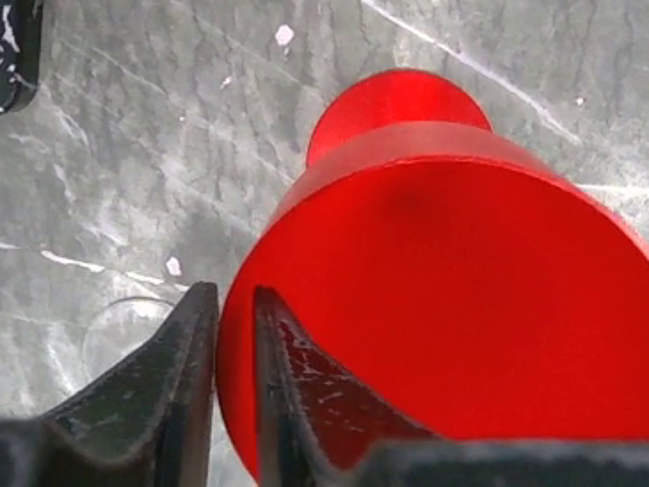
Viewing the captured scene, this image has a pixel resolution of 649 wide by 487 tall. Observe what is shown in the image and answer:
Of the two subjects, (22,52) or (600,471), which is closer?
(600,471)

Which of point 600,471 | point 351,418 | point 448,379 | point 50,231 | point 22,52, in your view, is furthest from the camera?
point 50,231

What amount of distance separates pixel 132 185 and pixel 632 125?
0.658 ft

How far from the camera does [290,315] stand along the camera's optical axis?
12.3cm

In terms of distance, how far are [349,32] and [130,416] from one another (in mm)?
219

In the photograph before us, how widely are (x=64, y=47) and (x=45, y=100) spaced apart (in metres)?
0.03

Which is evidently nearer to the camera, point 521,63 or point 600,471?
point 600,471

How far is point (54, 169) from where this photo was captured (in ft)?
0.97

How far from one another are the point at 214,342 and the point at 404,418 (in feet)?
0.20

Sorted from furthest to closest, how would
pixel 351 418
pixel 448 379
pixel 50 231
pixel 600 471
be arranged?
pixel 50 231 > pixel 448 379 > pixel 351 418 > pixel 600 471

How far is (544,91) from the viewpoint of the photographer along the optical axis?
27.1 centimetres

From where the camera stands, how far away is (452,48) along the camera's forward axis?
26.8cm

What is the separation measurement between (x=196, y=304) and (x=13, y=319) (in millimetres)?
239

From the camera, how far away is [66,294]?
31.8cm

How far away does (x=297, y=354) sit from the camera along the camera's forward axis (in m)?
0.10

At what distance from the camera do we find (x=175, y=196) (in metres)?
0.30

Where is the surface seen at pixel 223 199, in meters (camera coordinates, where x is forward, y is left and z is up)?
(0.296, 0.044, 0.019)

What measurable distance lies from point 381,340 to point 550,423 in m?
0.04

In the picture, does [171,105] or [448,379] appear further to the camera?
[171,105]

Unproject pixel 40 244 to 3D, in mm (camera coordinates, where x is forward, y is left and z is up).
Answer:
(310, 132, -1)

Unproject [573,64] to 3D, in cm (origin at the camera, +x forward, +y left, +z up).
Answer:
(26.7, -9.2, 6.7)

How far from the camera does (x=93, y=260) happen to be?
0.31 meters

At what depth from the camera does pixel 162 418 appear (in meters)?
0.08
